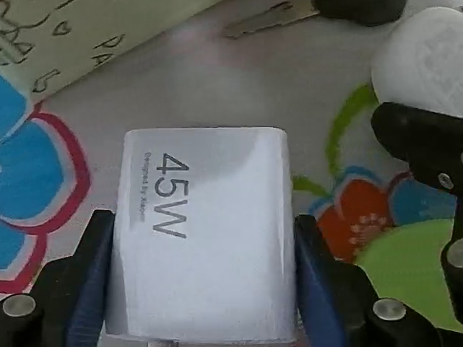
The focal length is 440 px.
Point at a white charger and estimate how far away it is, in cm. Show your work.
Pixel: (204, 250)
Opposite edges: (110, 263), (294, 263)
Span in the image = 294 - 110 = 184 px
Real span ~ 4.3 cm
Distance = focal length * real span / span in the image = 440 * 4.3 / 184 = 10.3 cm
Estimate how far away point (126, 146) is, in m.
0.118
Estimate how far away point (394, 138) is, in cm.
12.0
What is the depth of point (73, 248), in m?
0.133
